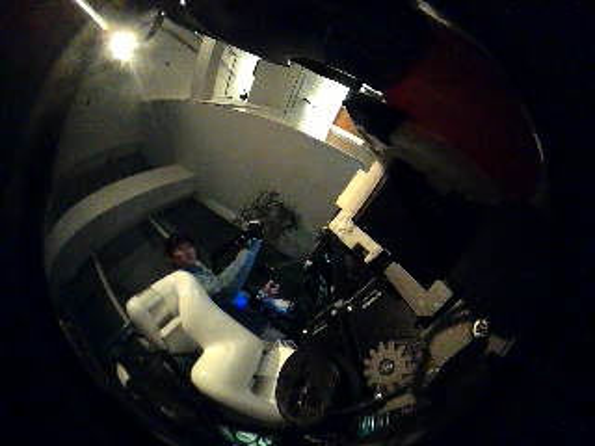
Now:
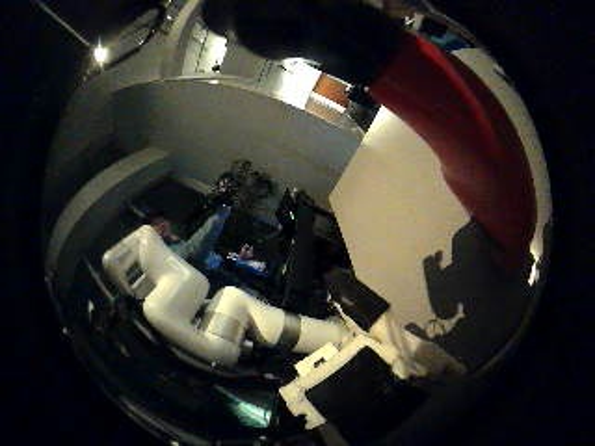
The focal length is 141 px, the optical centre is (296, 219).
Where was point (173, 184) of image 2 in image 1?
[196, 205]
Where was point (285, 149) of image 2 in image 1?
[311, 182]
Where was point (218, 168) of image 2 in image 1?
[243, 195]
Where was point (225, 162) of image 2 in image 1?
[251, 190]
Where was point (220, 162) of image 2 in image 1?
[245, 189]
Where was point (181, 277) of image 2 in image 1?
[237, 346]
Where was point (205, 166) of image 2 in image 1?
[229, 191]
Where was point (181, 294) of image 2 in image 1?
[240, 365]
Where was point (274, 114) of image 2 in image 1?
[302, 147]
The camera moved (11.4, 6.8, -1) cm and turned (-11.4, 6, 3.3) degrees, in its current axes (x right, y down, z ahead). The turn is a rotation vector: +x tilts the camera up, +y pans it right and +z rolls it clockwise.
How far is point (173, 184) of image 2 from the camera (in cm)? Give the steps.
Match in image 1: (196, 205)
Lens distortion: too large to triangulate
Depth ≈ 220.5 cm
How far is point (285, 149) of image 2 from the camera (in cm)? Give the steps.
Match in image 1: (311, 182)
Lens distortion: small
With the camera's turn undone = (311, 182) rotated by (11.4, -6, -3.3) degrees = (294, 150)
Disparity in x = 294 - 285 = 9 px, too small to triangulate
Depth ≈ 174.0 cm
